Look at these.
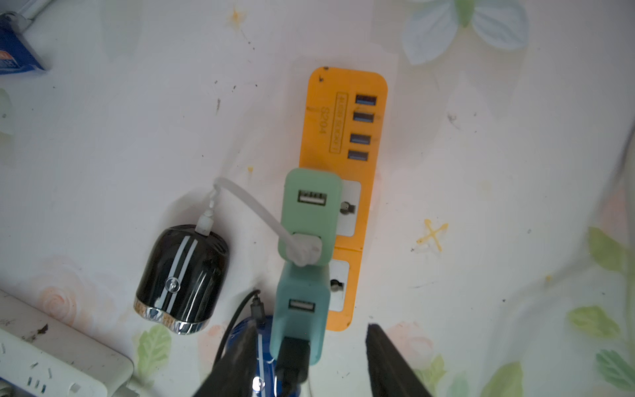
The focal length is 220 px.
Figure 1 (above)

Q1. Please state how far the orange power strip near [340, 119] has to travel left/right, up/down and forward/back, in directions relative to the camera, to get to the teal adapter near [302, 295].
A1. Left 23 mm, down 92 mm, back 37 mm

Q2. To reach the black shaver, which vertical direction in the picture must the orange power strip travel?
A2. Down

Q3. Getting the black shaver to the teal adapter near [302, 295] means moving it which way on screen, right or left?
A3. Right

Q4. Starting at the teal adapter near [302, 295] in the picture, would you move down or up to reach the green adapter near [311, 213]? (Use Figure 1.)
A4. Up

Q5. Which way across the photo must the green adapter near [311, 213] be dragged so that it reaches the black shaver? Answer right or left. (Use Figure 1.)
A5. Left

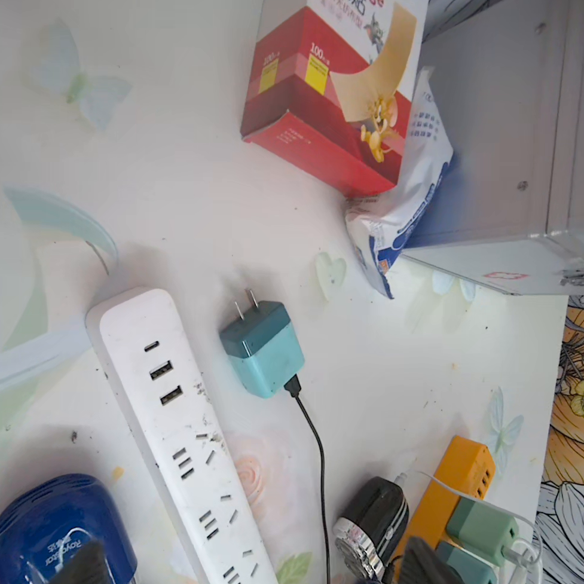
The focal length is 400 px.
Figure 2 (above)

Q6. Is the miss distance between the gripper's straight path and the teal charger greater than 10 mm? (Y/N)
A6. Y

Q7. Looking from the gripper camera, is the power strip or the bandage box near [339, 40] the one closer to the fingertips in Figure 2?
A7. The power strip

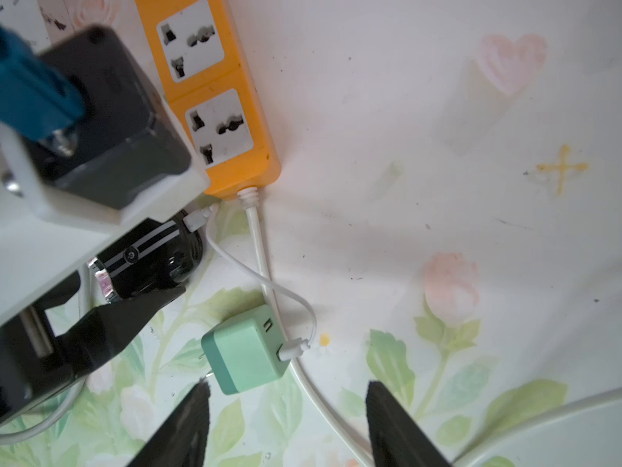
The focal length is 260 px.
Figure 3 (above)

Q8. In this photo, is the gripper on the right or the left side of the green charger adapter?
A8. Right

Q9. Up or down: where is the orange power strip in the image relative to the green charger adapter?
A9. Up

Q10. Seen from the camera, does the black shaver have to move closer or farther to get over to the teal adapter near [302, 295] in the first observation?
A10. Closer

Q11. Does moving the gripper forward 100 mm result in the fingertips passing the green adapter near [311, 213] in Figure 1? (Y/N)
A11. Y

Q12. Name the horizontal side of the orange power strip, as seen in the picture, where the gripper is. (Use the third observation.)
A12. Right

